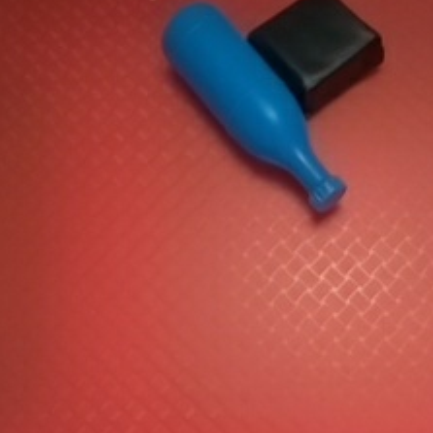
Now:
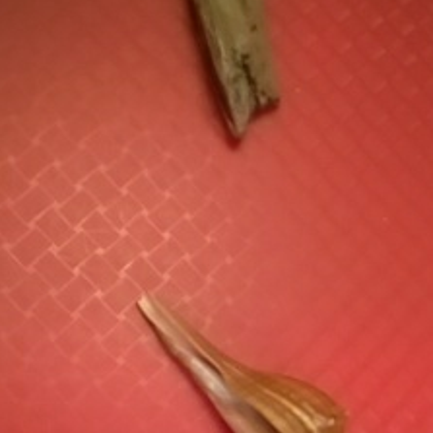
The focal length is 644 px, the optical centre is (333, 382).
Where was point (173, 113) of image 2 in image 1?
out of view
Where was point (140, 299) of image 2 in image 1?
out of view
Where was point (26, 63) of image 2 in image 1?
out of view
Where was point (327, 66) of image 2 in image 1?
out of view
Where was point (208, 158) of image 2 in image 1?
out of view
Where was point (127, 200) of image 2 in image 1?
out of view
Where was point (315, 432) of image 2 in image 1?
out of view
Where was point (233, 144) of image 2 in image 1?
out of view
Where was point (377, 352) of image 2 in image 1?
out of view
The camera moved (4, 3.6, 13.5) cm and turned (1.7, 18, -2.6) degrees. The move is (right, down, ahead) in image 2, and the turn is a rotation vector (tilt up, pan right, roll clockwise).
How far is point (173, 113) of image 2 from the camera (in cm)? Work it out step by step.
Same point in image 1: out of view, so can't triangulate
Depth by eye ≈ 18.3 cm
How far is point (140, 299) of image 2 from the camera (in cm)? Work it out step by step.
Same point in image 1: out of view, so can't triangulate
Depth by eye ≈ 17.5 cm
